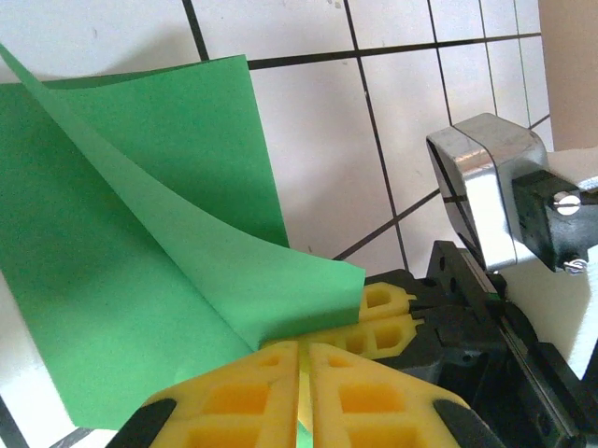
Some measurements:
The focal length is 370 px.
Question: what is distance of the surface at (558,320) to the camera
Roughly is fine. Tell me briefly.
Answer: 5 in or so.

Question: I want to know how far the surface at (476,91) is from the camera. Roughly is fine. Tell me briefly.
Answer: About 13 in.

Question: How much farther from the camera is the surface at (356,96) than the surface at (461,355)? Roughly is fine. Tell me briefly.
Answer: The surface at (356,96) sits 3 in further back.

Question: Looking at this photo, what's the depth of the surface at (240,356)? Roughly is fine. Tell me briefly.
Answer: Roughly 6 in from the viewpoint.

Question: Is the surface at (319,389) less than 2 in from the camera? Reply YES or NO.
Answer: NO

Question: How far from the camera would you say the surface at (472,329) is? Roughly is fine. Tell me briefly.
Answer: Roughly 5 in from the viewpoint.

